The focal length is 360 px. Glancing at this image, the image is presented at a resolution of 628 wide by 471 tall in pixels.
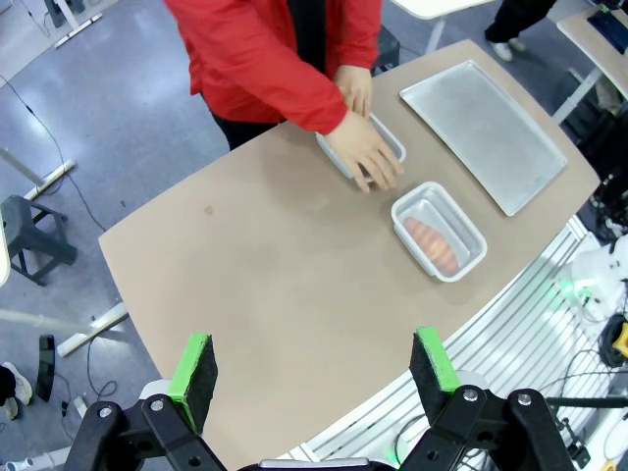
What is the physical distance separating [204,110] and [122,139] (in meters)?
0.530

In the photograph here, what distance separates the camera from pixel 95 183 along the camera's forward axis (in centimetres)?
175.2

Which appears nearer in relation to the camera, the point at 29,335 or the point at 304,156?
the point at 304,156

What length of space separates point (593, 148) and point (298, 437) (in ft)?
8.075

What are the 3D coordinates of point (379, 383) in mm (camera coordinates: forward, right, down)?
(627, 123, 268)

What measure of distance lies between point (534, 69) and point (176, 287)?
9.013ft

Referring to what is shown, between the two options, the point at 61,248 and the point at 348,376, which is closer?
the point at 348,376

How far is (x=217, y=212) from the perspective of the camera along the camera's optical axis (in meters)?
0.728

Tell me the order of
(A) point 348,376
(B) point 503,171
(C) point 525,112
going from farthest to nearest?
(C) point 525,112 → (B) point 503,171 → (A) point 348,376

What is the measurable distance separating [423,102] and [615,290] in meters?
0.707

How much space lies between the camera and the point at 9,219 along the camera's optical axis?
3.913ft

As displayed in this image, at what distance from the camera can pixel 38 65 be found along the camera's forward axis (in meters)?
2.124

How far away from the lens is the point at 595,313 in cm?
74.1

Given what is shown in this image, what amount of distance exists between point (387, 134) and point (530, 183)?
0.388 meters

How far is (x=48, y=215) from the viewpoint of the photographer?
1.649 m

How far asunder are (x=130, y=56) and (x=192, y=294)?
2270mm

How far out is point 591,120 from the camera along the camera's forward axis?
6.431 ft

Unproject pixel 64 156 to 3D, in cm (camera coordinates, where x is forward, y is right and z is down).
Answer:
(180.7, -156.6, -52.9)

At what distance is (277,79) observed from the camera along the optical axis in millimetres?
533

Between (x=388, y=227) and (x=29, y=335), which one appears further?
(x=29, y=335)

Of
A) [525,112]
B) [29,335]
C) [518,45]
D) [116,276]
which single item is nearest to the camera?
[116,276]

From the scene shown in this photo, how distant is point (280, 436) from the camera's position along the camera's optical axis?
1.950 ft

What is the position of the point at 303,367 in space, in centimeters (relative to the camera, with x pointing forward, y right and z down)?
(63.6, -1.9, 23.6)
